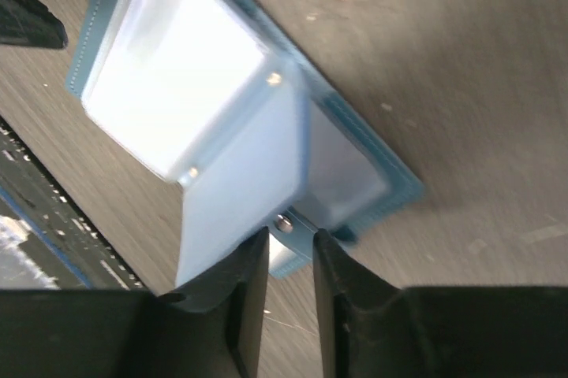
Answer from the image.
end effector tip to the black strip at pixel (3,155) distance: 23.3 cm.
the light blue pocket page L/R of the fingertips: Right.
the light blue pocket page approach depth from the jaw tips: 1.8 cm.
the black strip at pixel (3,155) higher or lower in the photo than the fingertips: Higher.
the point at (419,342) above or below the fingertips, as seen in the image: Below.
